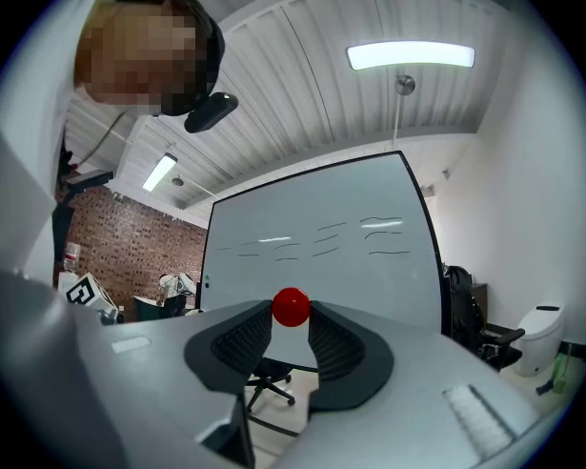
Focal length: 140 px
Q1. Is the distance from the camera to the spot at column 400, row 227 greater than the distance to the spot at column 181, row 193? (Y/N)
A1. N

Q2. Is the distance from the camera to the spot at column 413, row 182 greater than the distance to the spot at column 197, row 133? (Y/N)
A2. N

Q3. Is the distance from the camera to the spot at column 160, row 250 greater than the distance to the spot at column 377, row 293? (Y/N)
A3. Y

